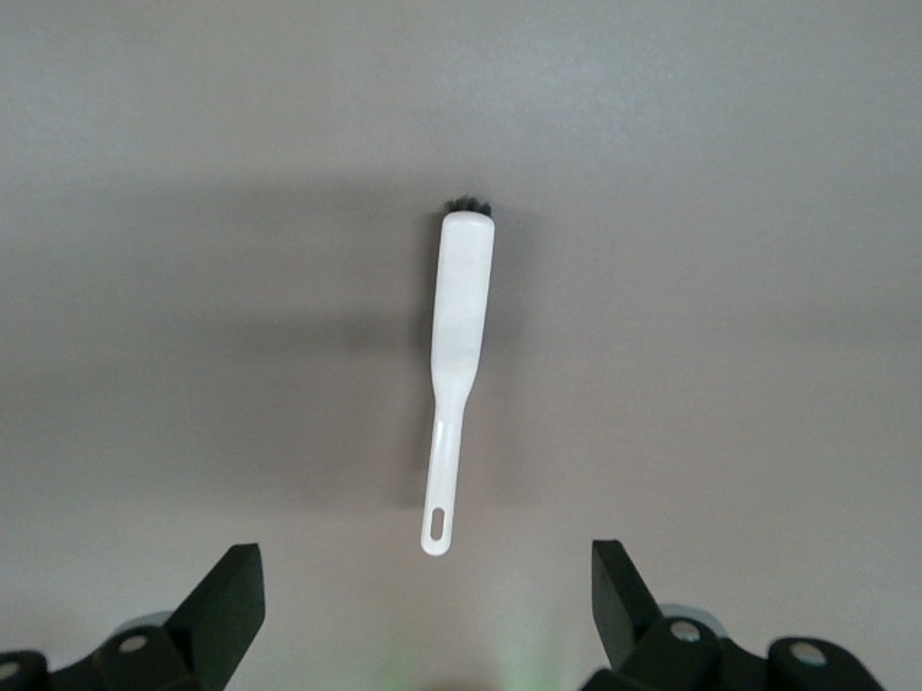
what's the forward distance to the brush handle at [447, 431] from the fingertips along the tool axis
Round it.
Roughly 12 in ahead of the tips.

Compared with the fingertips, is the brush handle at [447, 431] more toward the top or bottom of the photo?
The brush handle at [447, 431] is nearer the top of the photo than the fingertips.

